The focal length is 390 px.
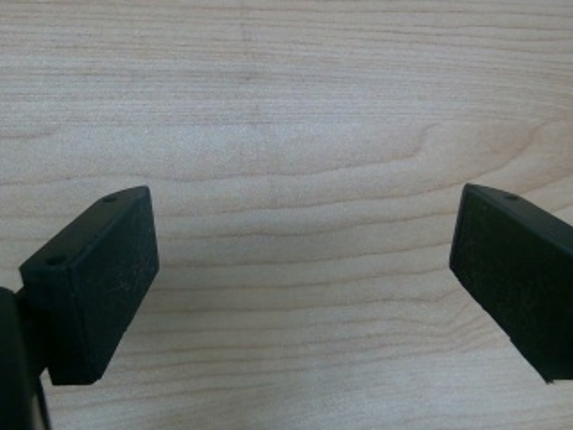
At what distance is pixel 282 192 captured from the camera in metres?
0.132

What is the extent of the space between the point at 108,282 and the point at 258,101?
3.36 inches

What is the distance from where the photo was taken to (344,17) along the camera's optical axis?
15.3cm

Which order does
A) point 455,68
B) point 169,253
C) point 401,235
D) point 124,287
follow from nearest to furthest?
point 124,287 < point 169,253 < point 401,235 < point 455,68

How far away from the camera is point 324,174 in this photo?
0.451ft

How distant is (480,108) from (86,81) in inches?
5.88

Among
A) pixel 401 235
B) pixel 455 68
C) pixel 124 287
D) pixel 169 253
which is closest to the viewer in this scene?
pixel 124 287

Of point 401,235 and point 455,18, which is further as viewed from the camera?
point 455,18

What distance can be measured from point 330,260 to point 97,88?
0.095 meters

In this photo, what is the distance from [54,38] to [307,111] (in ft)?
0.286

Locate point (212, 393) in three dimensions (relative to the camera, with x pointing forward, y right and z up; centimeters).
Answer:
(11.4, -2.2, -5.3)

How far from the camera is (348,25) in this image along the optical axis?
153mm

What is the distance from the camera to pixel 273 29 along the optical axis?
0.473 feet

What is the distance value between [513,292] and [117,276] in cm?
8.5

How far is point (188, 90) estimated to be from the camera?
132 mm

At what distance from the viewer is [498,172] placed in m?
0.156

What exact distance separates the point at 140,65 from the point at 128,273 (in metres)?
0.079

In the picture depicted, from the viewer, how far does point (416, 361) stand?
0.131 m

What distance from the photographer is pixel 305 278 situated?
0.421 feet

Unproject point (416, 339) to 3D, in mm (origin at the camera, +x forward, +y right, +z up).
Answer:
(133, 44, -42)

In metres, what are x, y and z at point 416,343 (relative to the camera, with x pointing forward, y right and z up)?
(0.133, 0.044, -0.044)

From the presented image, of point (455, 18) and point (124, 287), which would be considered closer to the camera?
point (124, 287)

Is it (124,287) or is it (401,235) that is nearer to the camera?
(124,287)
